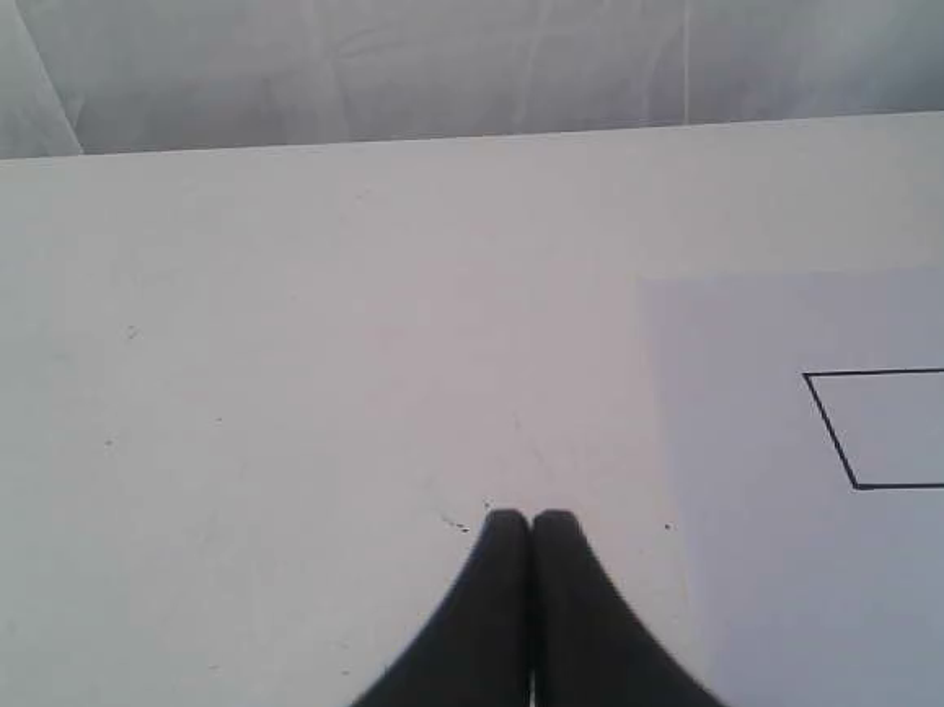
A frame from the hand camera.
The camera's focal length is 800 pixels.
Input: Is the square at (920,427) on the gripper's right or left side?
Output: Right
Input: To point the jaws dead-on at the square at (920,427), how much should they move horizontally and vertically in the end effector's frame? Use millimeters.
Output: Right by 179 millimeters, down by 87 millimeters
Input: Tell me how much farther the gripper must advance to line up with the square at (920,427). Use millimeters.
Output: 229 millimeters
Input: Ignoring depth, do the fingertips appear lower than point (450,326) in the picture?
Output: Yes
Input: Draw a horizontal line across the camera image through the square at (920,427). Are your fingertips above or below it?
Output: Below
